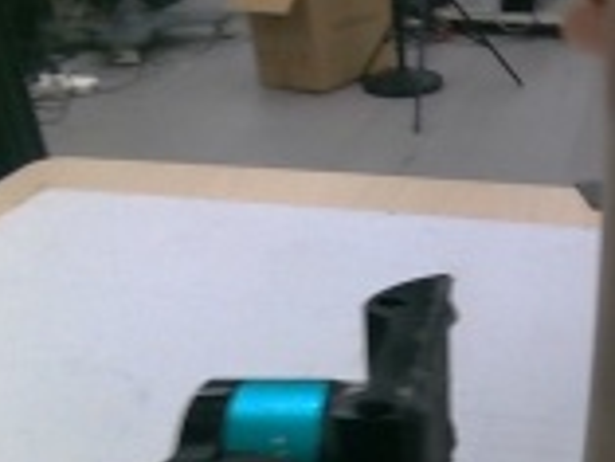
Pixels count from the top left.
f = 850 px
Based on this photo, what's the distance between the spot at 205,146 and the spot at 174,80?
(A) 43cm
(B) 79cm
B
Tell me how far into the scene the spot at 378,166 sits, measured from the camera.
(A) 129cm
(B) 66cm
(C) 252cm
C
What is the depth value of the spot at 205,146?
(A) 478cm
(B) 92cm
(C) 159cm
(D) 276cm
D
Which is farther from the spot the photo was taken from, the spot at 421,158 or the spot at 405,92?
(A) the spot at 421,158
(B) the spot at 405,92
B
Estimate, in the real 3D scene, the distance from the spot at 378,166 to the spot at 421,158.
(A) 6cm
(B) 13cm
B
The spot at 174,80 or the spot at 111,131: which one is nearer the camera?
(A) the spot at 111,131
(B) the spot at 174,80
A
